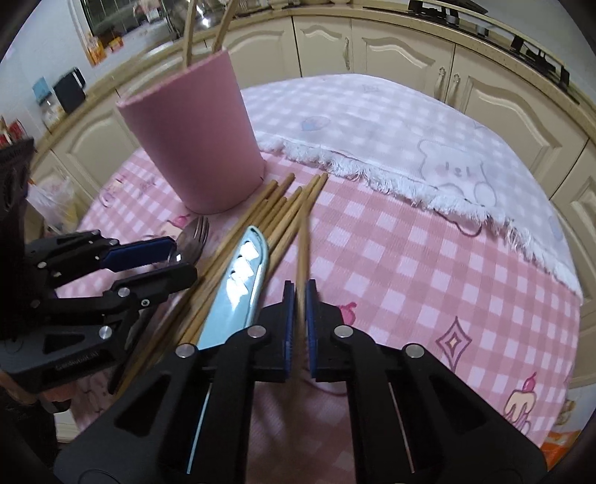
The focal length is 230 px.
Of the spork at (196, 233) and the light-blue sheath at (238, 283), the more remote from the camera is the spork.
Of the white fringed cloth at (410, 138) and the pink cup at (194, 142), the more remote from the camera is the white fringed cloth.
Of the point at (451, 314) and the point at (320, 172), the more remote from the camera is the point at (320, 172).
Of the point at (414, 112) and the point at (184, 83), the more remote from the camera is the point at (414, 112).
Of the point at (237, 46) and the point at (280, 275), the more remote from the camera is the point at (237, 46).
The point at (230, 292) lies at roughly 126 millimeters from the camera.
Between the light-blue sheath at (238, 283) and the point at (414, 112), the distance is 249 millimeters.
